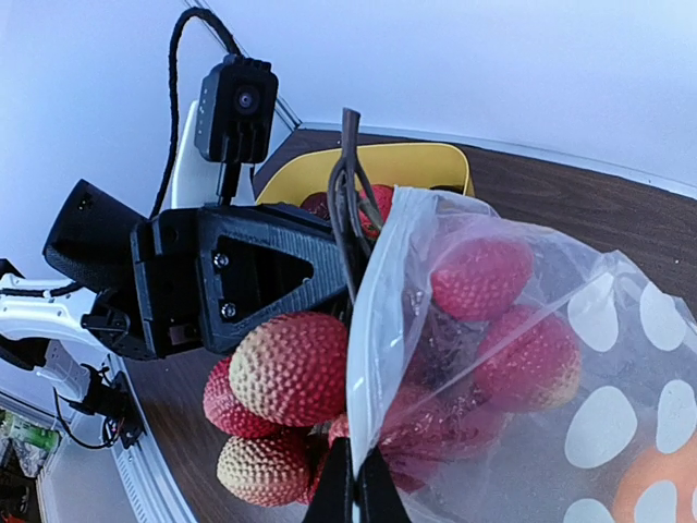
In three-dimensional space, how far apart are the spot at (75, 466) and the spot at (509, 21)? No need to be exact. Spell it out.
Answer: one hundred seventeen centimetres
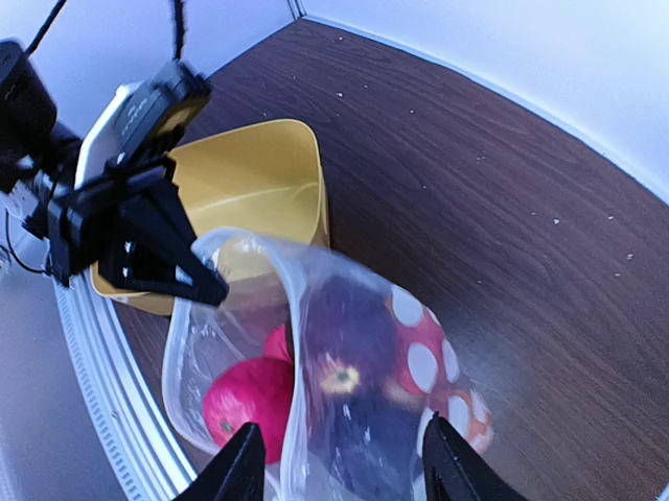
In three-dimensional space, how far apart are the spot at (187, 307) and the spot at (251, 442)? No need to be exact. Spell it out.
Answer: fifteen centimetres
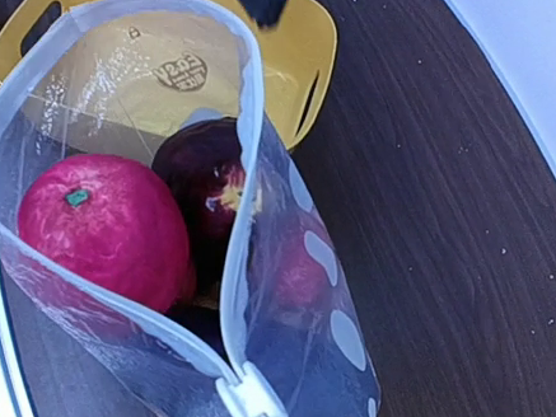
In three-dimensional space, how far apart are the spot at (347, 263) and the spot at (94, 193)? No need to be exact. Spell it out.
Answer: thirty-three centimetres
